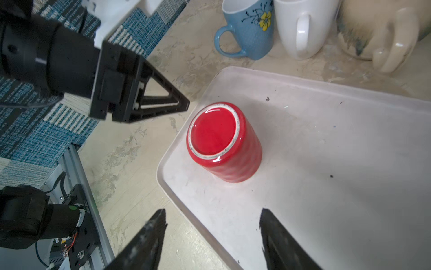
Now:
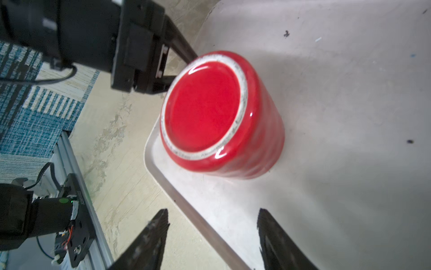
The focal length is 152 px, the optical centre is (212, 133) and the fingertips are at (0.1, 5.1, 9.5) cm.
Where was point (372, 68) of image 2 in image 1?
[314, 130]
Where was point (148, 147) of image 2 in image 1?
[161, 166]
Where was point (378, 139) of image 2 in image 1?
[315, 173]
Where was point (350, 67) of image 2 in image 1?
[303, 128]
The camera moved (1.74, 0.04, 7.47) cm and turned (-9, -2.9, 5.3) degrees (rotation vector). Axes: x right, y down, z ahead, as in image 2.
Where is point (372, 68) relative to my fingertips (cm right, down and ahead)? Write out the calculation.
Match in image 1: (314, 130)
Lens distortion: small
Without the rotation = (314, 130) rotated by (9, 2.9, -5.3) degrees = (326, 95)
Parallax in x = 326 - 372 = -46 px
Pixels from centre = 326 - 212 = 114 px
Depth = (focal length · move right - pixels from centre · move ahead) / parallax = (152 · 1.74 - 114 · 7.47) / (-46) = (264.48 - 851.58) / (-46) = -587.1 / (-46) = 12.8 cm
Right of the camera ≈ 13.6 cm
Down from the camera ≈ -5.1 cm
Offset = (right, down, depth) - fingertips = (13.6, -5.1, 12.8) - (0.1, 5.1, 9.5) = (13.5, -10.2, 3.3) cm
Between the fingers? no
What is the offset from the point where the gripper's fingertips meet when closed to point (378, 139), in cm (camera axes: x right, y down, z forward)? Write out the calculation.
Match in image 1: (315, 173)
Lens distortion: small
Without the rotation = (315, 173) rotated by (9, 2.9, -5.3) degrees = (326, 139)
Parallax in x = 326 - 378 = -52 px
Pixels from centre = 326 - 212 = 114 px
Depth = (focal length · move right - pixels from centre · move ahead) / parallax = (152 · 1.74 - 114 · 7.47) / (-52) = (264.48 - 851.58) / (-52) = -587.1 / (-52) = 11.3 cm
Right of the camera = (x - centre x) · depth / focal length = (378 - 212) · 11.3 / 152 = 12.3 cm
Down from the camera = (y - centre y) · depth / focal length = (139 - 133) · 11.3 / 152 = 0.4 cm
Offset = (right, down, depth) - fingertips = (12.3, 0.4, 11.3) - (0.1, 5.1, 9.5) = (12.2, -4.7, 1.8) cm
Between the fingers? no
